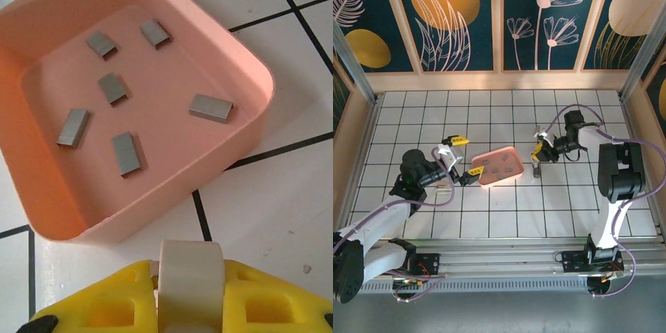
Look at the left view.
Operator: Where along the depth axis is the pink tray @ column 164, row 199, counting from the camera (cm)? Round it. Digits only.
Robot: 16
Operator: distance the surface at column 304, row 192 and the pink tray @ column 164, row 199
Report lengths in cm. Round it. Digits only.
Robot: 7
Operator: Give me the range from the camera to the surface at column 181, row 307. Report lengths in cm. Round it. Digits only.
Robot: 7
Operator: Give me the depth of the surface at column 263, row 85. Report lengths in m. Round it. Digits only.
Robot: 0.15
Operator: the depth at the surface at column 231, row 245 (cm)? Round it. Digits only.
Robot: 16
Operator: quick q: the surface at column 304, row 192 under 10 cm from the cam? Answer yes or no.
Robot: no
